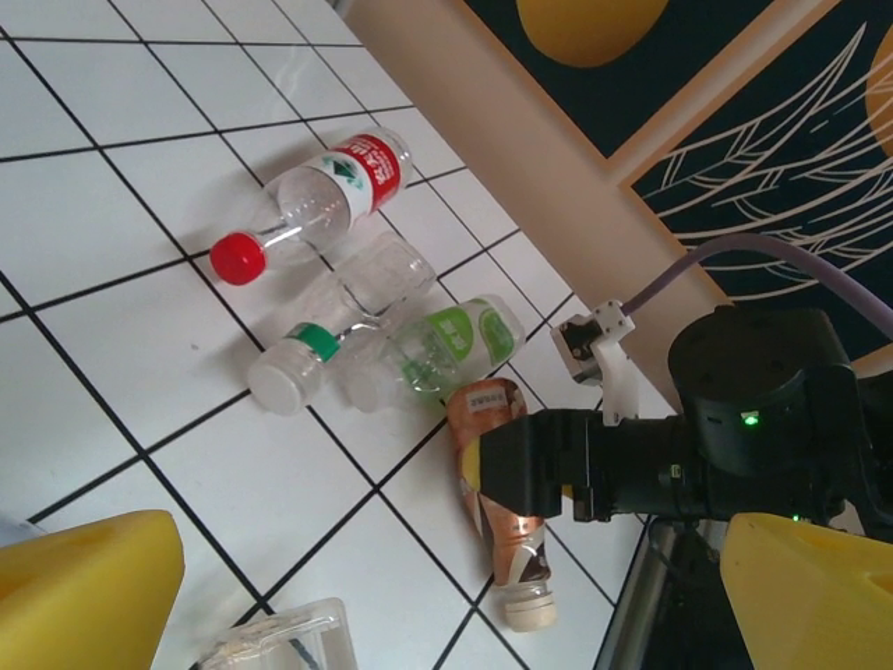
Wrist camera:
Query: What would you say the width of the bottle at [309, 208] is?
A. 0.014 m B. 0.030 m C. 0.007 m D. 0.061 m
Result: D
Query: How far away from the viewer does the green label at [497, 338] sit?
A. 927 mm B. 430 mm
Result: B
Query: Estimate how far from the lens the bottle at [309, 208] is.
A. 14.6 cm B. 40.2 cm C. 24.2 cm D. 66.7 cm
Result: B
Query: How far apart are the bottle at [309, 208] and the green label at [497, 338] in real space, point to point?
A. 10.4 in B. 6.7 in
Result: B
